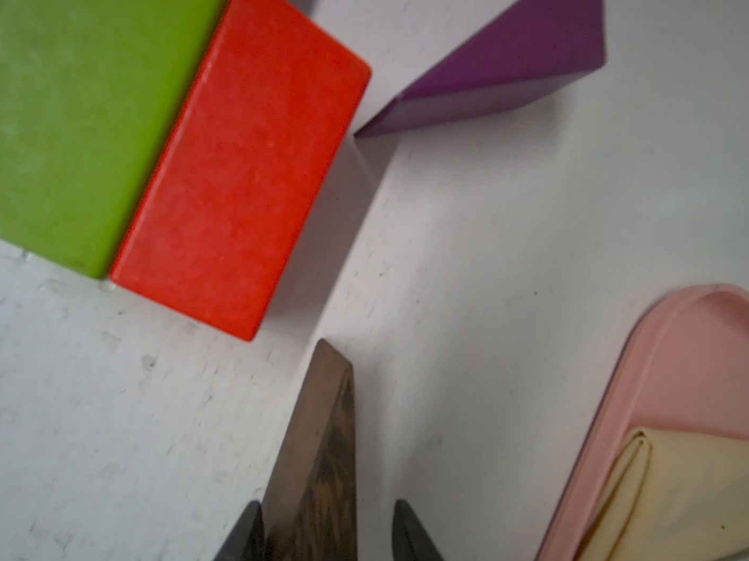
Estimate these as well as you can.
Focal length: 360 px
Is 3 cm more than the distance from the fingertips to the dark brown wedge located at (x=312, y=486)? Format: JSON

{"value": true}

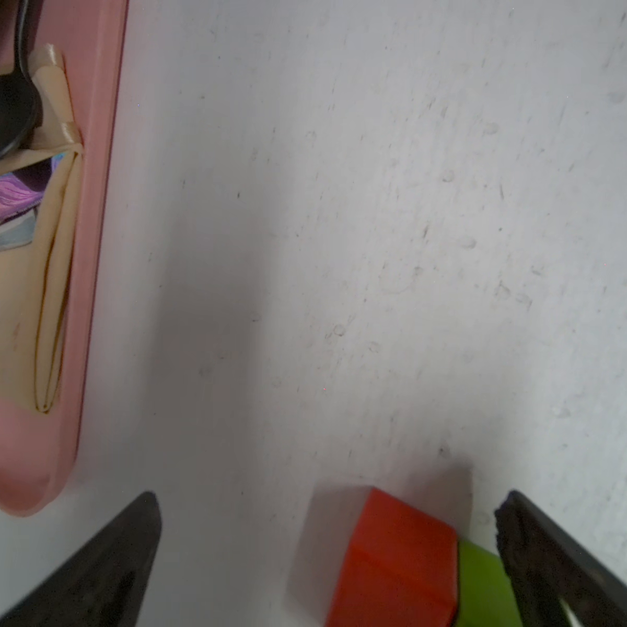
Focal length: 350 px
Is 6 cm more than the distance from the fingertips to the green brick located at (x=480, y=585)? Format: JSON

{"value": true}

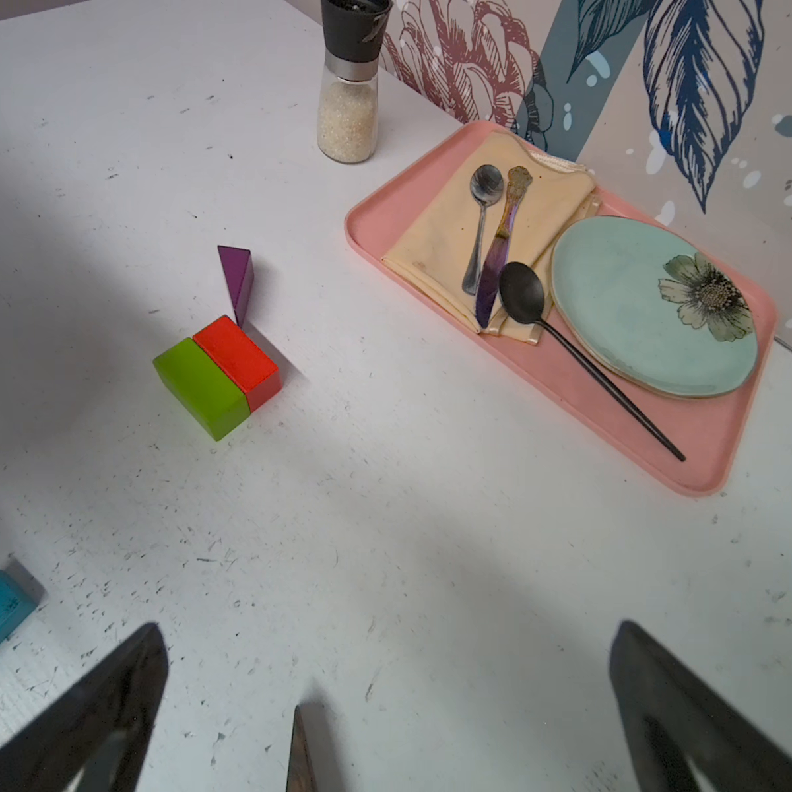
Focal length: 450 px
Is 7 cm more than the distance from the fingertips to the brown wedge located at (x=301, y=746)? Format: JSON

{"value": false}

